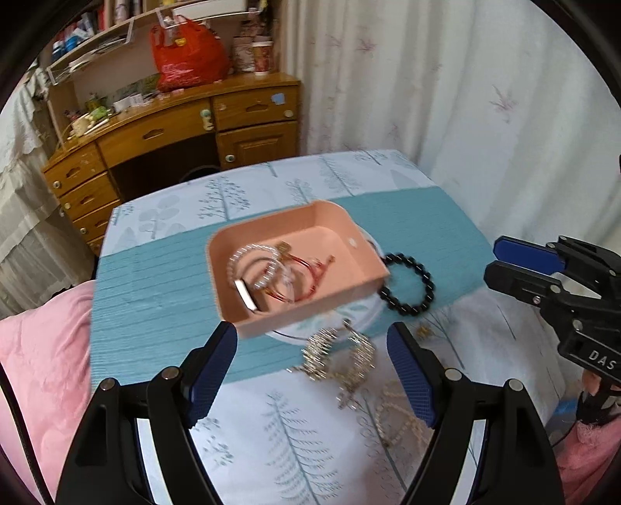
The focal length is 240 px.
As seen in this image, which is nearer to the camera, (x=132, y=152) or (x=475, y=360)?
(x=475, y=360)

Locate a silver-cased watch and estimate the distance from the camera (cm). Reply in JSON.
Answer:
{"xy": [247, 295], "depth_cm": 26.1}

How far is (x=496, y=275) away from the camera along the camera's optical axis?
111 millimetres

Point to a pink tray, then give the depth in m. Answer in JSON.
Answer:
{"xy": [330, 218], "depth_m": 0.323}

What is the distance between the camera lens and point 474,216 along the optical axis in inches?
15.02

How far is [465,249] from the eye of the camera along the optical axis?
0.340 meters

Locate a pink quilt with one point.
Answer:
[43, 350]

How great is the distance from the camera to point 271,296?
0.899 feet

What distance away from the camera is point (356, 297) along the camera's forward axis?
0.266 m

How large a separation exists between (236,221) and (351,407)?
0.293 meters

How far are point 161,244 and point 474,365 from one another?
470mm

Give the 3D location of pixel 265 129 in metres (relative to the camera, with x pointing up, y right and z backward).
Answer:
(0.549, -0.179, -0.858)

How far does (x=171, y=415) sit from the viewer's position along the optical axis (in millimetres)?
53

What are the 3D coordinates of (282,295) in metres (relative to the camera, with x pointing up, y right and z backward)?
(-0.037, -0.032, -0.276)

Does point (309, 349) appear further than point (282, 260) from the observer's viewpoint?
No

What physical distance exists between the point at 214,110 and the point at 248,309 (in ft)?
2.691

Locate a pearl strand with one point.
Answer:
(392, 416)

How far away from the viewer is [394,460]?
17.0 cm

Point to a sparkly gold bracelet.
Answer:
(338, 356)

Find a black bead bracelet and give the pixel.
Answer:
(408, 288)

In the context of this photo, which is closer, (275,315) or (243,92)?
(275,315)

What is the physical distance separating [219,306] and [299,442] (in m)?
0.155

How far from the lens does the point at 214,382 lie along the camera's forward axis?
8.2cm
